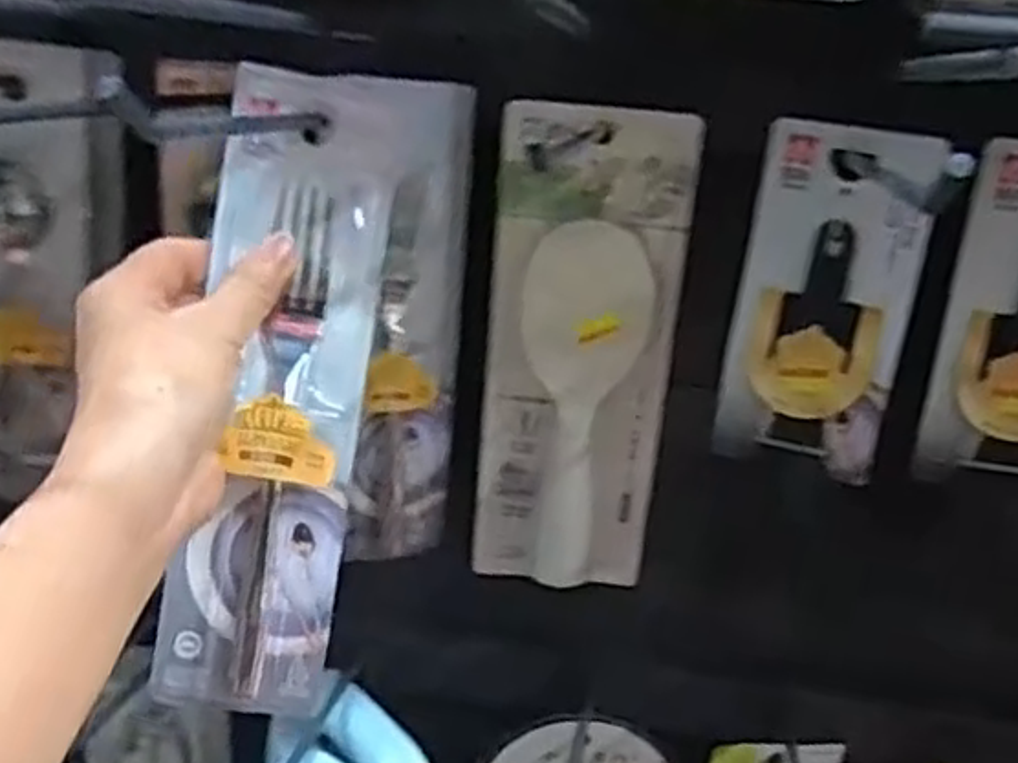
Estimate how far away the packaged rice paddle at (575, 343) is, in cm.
58.3
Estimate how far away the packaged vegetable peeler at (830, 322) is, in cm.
50.6
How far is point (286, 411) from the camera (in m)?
0.42
